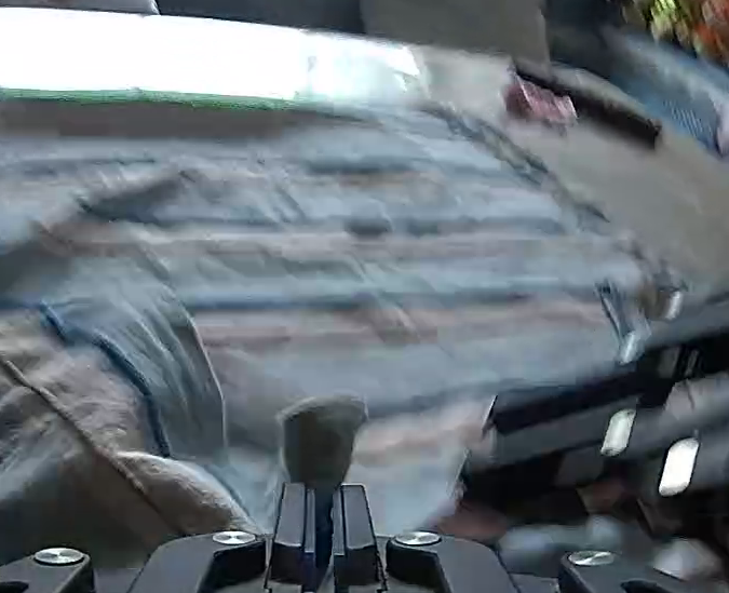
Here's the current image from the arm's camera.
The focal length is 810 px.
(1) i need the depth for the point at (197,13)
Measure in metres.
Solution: Its depth is about 1.90 m.
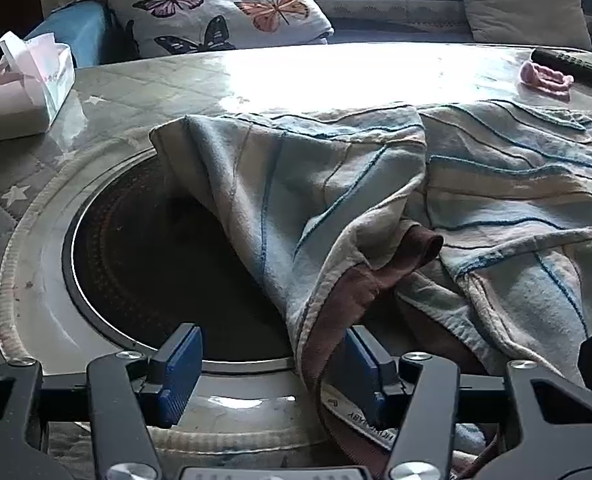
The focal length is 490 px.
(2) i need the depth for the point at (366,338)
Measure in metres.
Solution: Its depth is about 0.13 m.
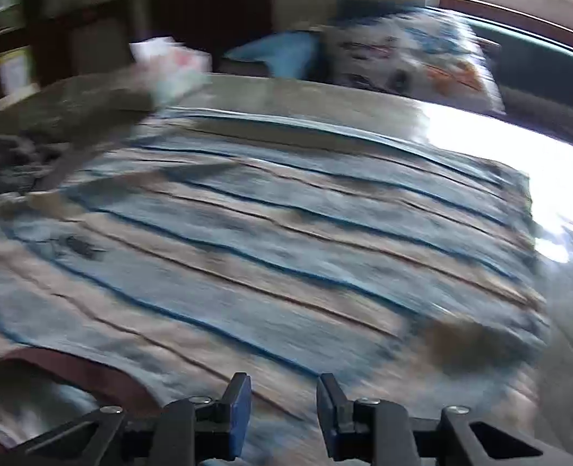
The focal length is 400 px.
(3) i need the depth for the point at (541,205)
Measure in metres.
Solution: Its depth is about 0.34 m.
